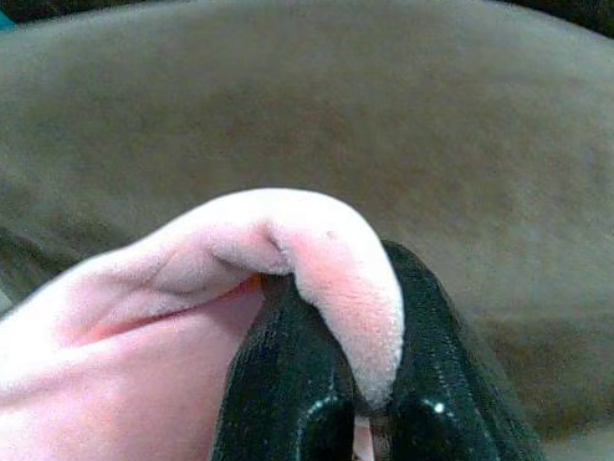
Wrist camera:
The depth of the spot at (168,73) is 32.4 centimeters.
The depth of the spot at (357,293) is 6.6 centimeters.
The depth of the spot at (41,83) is 34.2 centimeters.
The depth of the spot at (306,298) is 7.0 centimeters.
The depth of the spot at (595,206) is 24.7 centimeters.
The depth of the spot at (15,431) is 10.1 centimeters.
